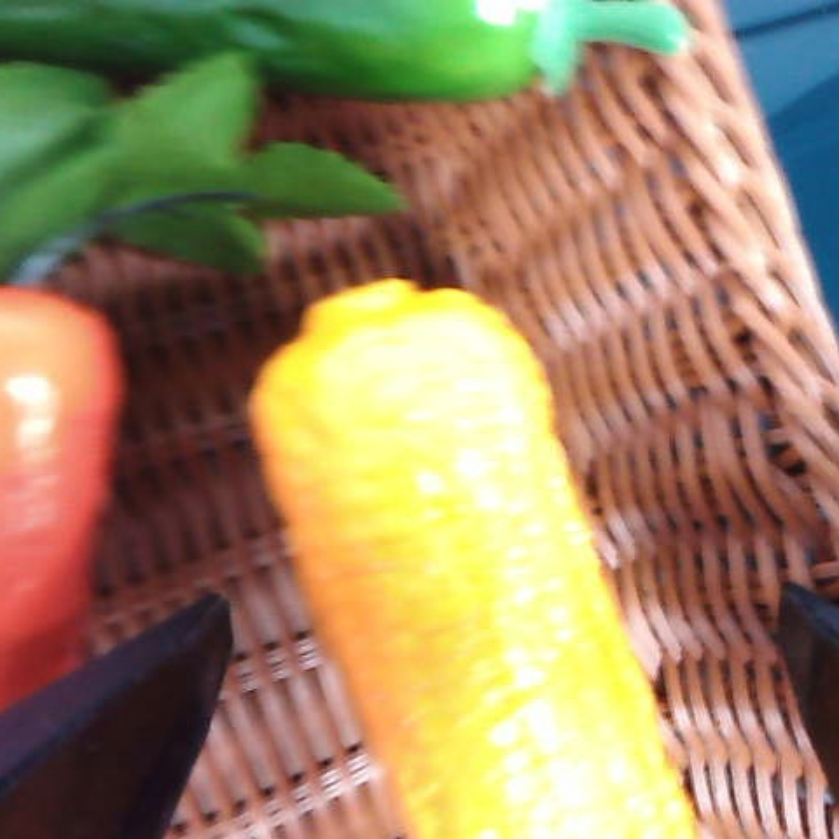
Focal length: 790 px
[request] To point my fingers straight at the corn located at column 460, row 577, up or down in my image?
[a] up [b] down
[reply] [a]
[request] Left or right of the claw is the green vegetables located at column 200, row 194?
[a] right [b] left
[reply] [b]
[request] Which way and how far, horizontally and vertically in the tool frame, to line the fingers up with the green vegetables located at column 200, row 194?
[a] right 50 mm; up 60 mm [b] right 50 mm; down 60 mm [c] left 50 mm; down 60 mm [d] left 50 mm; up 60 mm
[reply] [d]
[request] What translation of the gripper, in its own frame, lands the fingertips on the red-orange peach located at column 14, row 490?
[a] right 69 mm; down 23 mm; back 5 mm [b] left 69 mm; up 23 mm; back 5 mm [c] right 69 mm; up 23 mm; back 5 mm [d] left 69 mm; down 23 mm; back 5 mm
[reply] [b]
